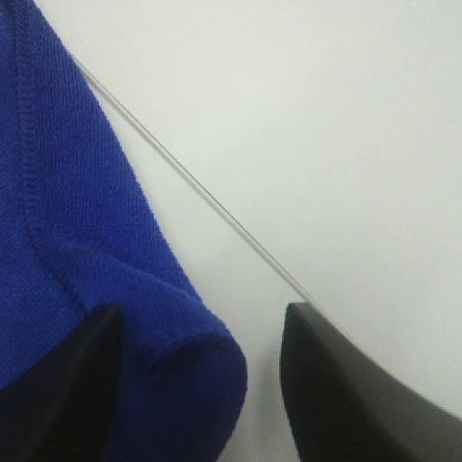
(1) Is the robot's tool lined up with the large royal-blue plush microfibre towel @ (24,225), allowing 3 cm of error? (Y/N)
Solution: N
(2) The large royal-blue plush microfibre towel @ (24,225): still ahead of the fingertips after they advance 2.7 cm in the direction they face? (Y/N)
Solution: Y
